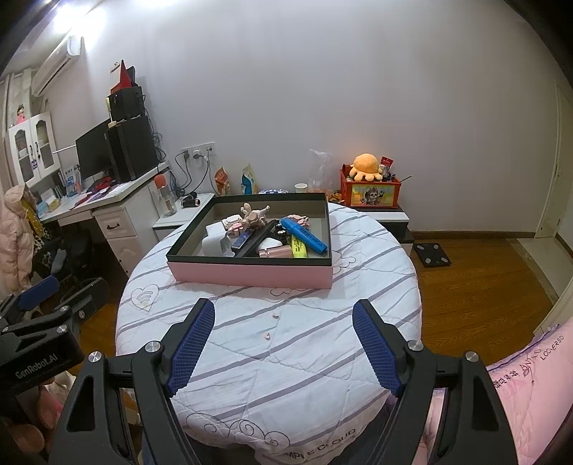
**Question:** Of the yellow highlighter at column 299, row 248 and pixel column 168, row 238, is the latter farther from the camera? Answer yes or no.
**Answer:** Yes.

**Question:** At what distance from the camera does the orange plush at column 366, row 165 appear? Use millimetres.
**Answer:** 1073 mm, roughly.

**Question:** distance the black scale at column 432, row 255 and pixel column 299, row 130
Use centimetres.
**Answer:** Looks like 124.8 cm.

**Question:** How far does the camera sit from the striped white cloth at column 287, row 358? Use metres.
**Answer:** That's 0.247 m.

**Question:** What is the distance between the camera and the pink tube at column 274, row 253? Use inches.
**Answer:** I'd say 13.6 in.

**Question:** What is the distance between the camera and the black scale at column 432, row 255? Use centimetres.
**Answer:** About 134.5 cm.

